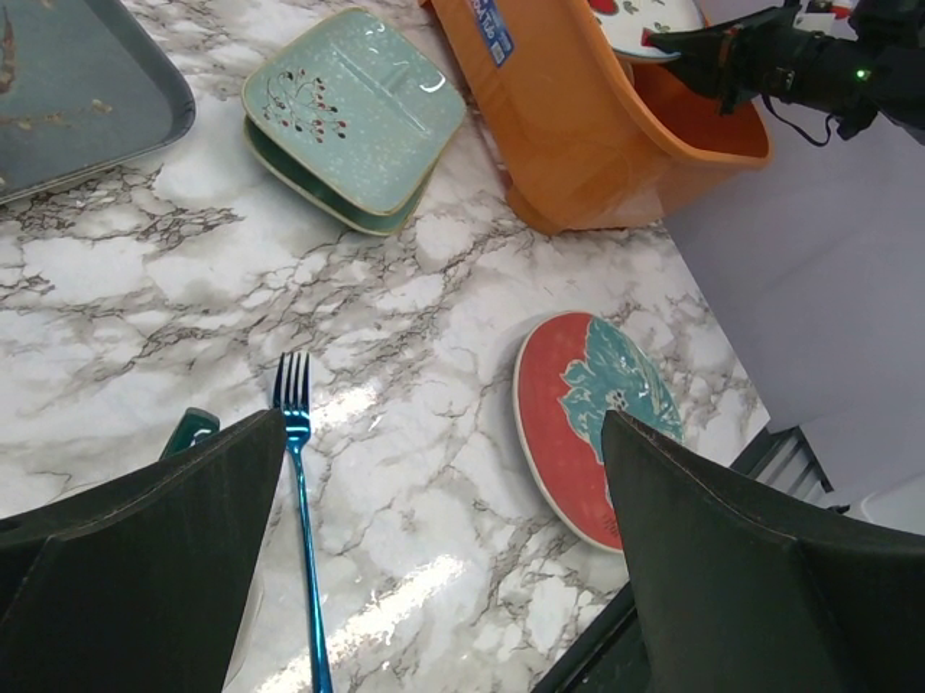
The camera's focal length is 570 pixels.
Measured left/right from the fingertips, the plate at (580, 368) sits 110 mm to the right.
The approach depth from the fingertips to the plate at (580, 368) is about 239 mm.
